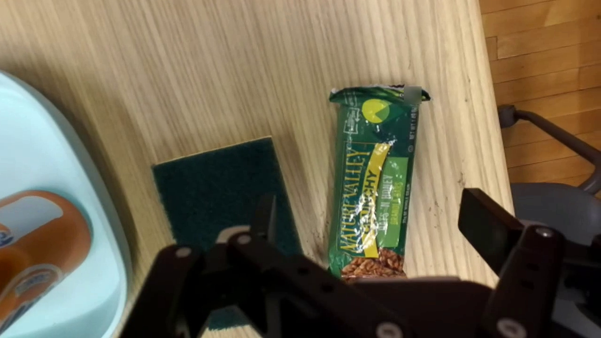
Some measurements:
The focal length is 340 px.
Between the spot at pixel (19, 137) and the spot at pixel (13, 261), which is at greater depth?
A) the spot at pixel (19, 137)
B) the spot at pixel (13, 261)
A) the spot at pixel (19, 137)
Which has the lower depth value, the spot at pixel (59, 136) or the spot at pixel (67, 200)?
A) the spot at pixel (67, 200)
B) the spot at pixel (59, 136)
B) the spot at pixel (59, 136)
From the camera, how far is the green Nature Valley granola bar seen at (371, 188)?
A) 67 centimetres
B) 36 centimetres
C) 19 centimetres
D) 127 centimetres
C) 19 centimetres
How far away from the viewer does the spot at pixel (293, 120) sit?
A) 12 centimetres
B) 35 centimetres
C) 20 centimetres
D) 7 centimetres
C) 20 centimetres
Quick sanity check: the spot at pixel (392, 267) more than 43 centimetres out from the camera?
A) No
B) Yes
A) No
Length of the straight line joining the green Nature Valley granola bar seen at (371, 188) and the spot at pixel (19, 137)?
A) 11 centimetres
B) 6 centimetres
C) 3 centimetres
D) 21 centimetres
D) 21 centimetres
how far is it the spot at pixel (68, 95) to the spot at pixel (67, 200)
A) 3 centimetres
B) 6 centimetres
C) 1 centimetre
B) 6 centimetres
